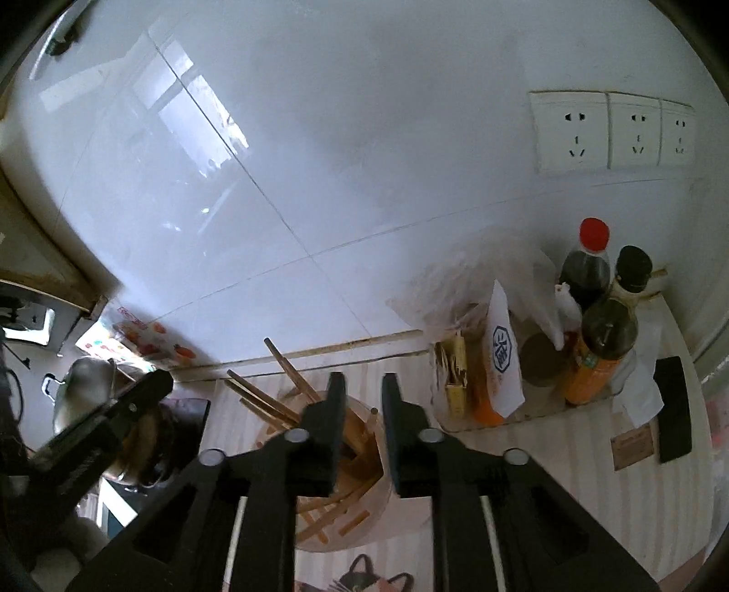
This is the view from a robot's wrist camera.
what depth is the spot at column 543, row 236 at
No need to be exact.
10in

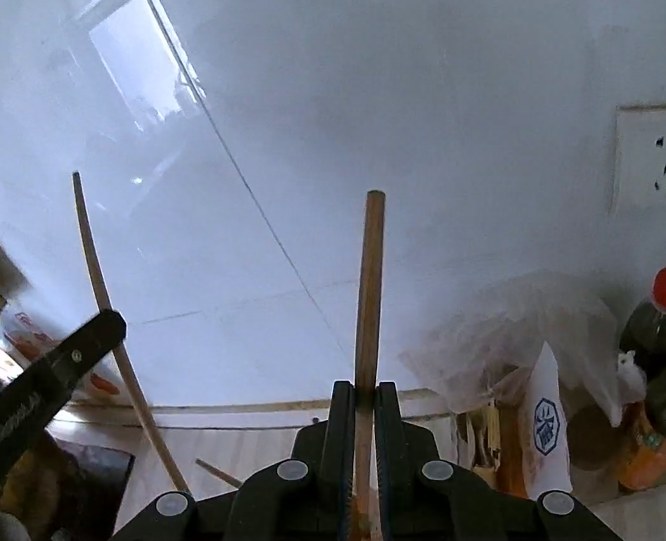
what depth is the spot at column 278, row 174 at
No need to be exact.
11in

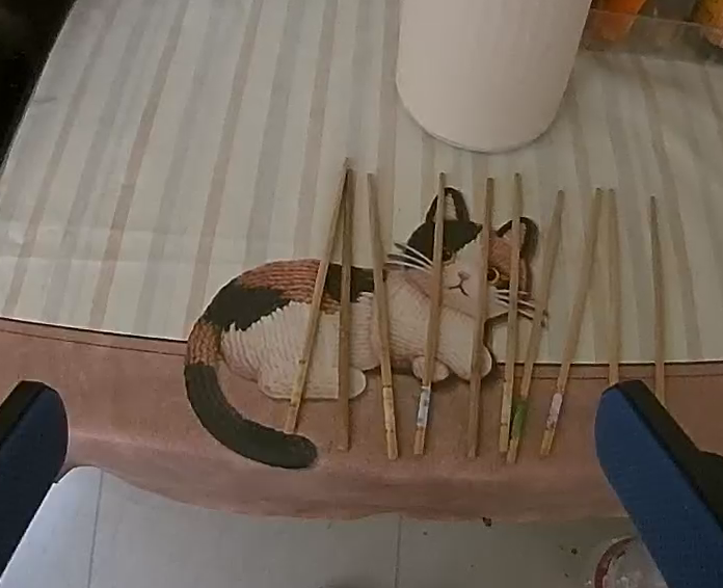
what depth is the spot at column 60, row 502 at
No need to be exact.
45in

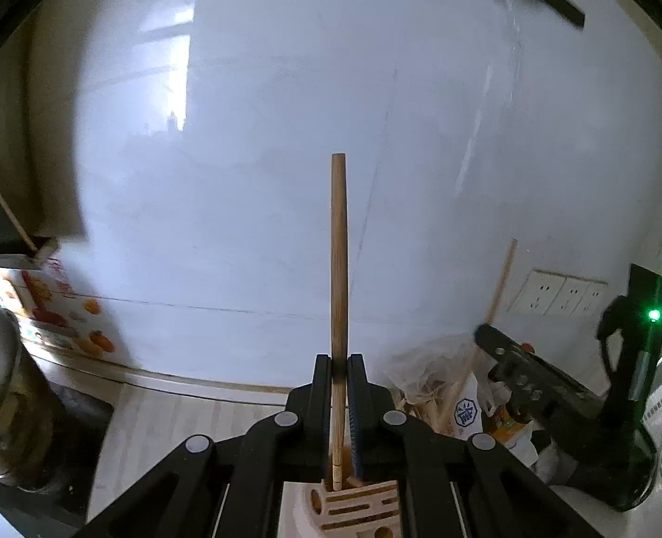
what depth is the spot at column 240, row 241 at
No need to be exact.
12in

